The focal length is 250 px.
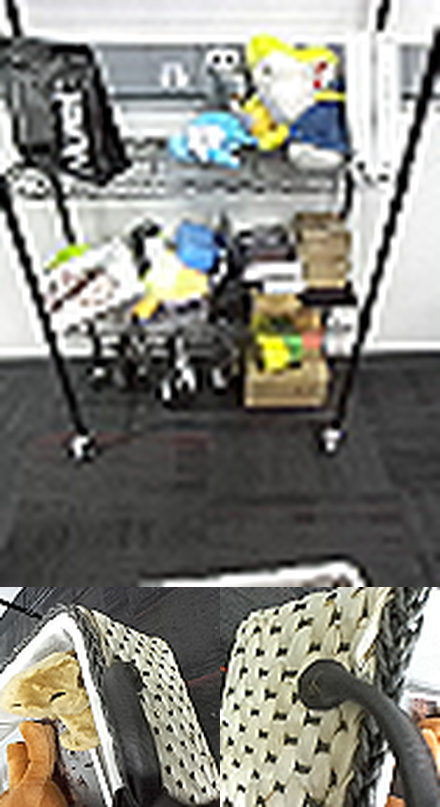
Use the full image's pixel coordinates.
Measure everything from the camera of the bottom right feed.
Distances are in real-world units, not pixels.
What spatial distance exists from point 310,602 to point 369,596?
0.159 ft

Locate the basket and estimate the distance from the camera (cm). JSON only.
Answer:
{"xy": [277, 747], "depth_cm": 15.5}

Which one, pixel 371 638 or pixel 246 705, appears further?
pixel 246 705

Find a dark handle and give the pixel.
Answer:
[405, 736]

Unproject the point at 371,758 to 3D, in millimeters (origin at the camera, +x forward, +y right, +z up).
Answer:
(112, 18, -27)

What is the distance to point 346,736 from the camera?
0.396ft

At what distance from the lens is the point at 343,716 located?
0.124 meters

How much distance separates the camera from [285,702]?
0.159 m

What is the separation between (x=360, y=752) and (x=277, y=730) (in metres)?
0.066

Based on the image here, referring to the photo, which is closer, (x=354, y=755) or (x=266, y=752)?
(x=354, y=755)

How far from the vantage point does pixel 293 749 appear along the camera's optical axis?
0.145m

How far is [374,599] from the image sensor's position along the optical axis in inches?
5.03

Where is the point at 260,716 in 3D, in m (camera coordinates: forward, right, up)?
(0.175, -0.050, -0.014)

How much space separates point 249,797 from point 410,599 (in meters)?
0.154

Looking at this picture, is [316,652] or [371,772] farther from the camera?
[316,652]

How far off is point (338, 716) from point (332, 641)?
0.147 ft

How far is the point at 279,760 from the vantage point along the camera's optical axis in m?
0.151

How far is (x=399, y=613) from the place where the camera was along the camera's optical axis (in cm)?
12.4

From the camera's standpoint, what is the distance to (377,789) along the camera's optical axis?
112 mm
